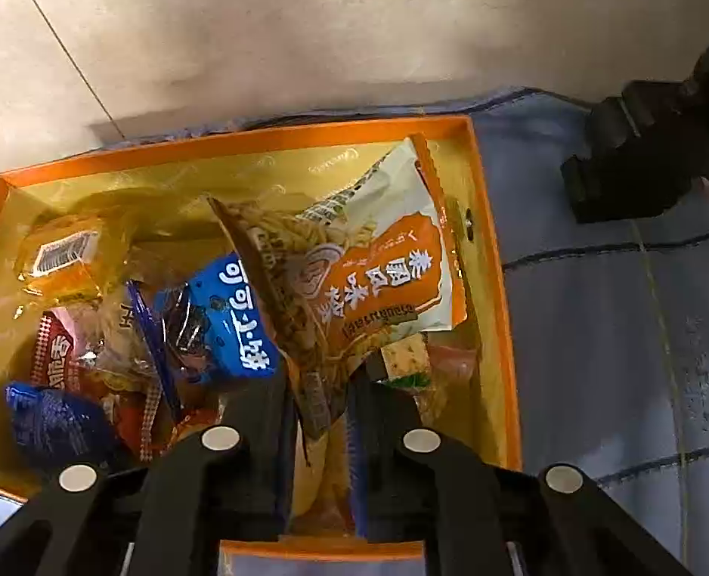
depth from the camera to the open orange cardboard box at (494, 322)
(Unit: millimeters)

201 millimetres.

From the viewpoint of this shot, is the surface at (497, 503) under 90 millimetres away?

Yep.

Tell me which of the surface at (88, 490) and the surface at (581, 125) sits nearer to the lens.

The surface at (88, 490).

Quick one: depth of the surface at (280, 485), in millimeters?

76 millimetres.

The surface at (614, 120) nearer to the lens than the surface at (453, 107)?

Yep.

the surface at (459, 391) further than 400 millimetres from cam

Nope.

